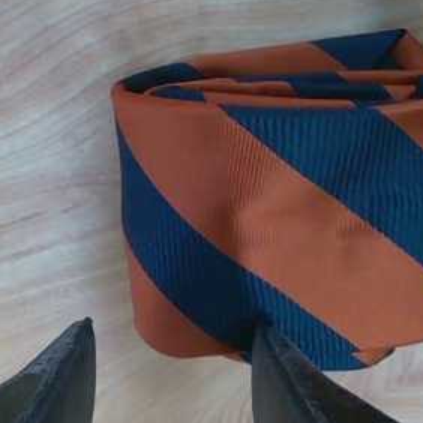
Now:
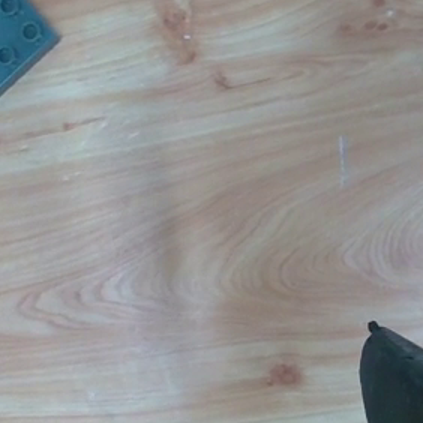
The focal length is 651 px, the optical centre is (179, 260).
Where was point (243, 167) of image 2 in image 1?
[25, 341]
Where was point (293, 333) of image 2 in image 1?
out of view
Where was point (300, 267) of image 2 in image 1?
out of view
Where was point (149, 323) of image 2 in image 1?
out of view
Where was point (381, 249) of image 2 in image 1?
out of view
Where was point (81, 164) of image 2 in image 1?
out of view
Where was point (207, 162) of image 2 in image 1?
out of view
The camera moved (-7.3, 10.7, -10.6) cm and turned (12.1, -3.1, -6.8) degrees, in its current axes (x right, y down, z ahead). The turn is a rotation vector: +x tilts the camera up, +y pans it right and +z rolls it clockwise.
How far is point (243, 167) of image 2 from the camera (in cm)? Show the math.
Match in image 1: (25, 341)
Lens distortion: small
Corrected for the turn = (25, 341) rotated by (-12.1, 3.1, 6.8) degrees = (38, 467)
Parallax in y = 467 - 167 = 300 px
Pixels from centre = 467 - 260 = 207 px
Depth = (focal length · move down - pixels from centre · move ahead) / parallax = (651 · 10.7 - 207 · (-10.6)) / 300 = (6965.7 - (-2194.2)) / 300 = 9159.9 / 300 = 30.5 cm
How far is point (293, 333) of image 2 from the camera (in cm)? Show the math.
Match in image 1: out of view, so can't triangulate
Depth by eye ≈ 31.0 cm
